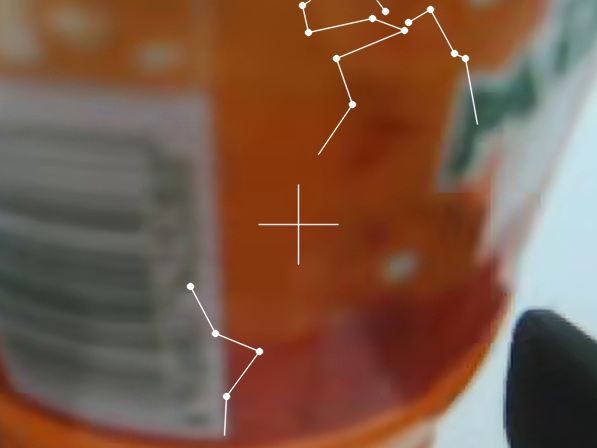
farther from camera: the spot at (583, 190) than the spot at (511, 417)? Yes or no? Yes
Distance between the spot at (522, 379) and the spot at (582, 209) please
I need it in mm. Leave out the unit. 126
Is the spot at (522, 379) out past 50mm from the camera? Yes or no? Yes
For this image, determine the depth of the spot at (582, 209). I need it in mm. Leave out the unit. 232
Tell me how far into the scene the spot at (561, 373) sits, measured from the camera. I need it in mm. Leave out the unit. 106
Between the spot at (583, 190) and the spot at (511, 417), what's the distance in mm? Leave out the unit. 129
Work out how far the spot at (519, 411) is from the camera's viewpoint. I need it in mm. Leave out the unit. 122
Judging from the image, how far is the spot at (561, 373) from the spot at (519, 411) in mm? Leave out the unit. 18
